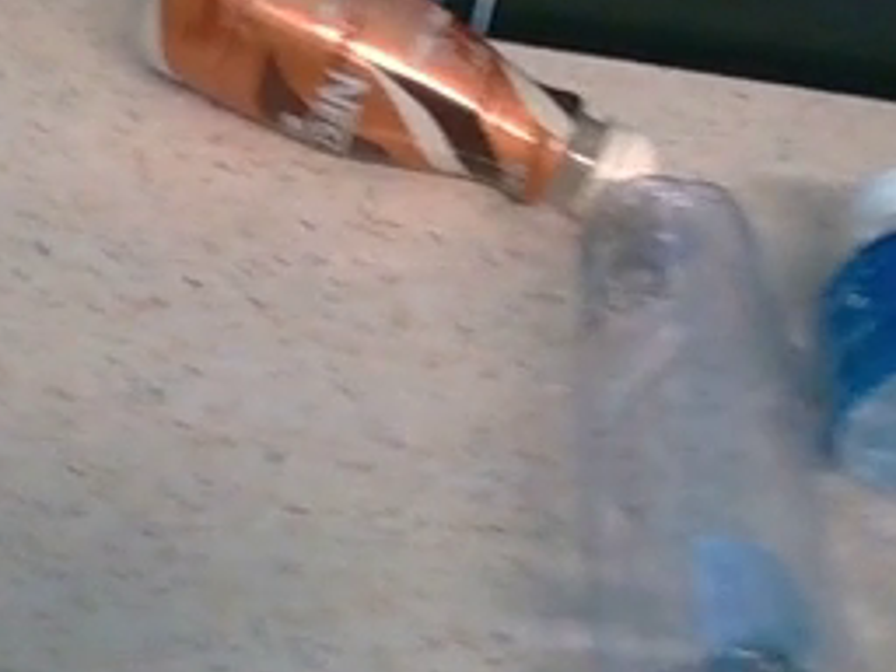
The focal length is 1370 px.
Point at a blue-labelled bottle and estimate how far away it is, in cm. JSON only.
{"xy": [726, 649], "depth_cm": 27.6}
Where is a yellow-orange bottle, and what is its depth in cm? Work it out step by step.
Pixel: (267, 19)
Opposite edges: (360, 156), (429, 2)
Span in pixels = sqrt((429 - 360)**2 + (156 - 2)**2) = 169 px
Physical span ~ 5.1 cm
Depth = focal length * physical span / span in pixels = 1370 * 5.1 / 169 = 41.3 cm
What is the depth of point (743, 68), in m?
0.52
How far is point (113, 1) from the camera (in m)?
0.49
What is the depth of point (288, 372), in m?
0.37
